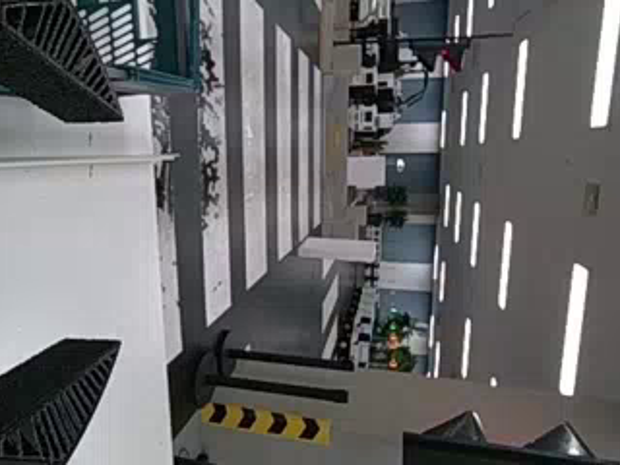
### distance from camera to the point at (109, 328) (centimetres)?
52.7 centimetres.

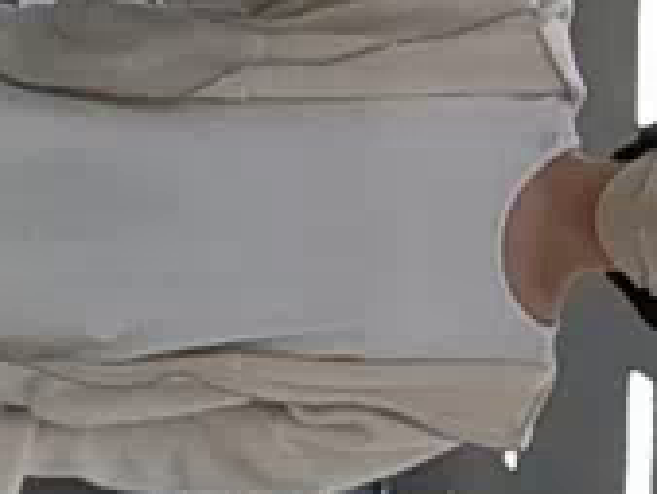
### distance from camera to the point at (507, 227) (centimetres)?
80.7 centimetres.

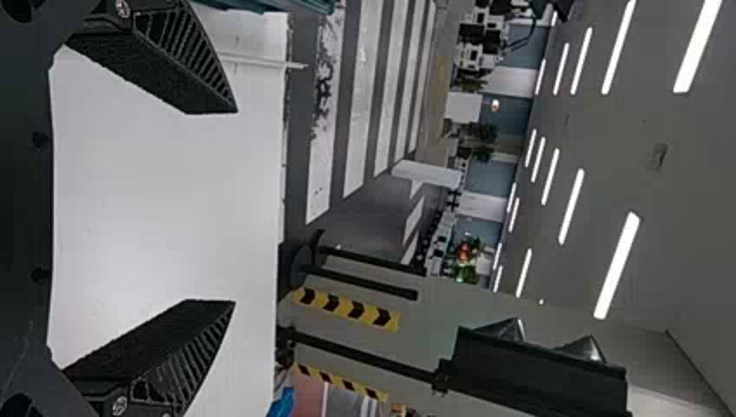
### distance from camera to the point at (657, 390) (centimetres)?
218.4 centimetres.

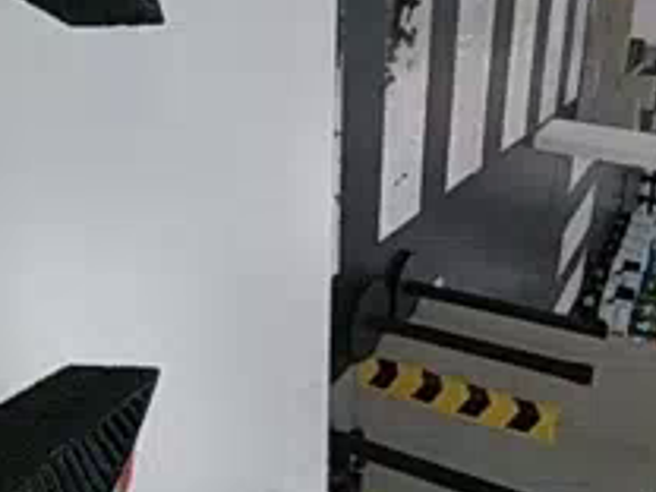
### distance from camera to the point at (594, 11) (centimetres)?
586.8 centimetres.

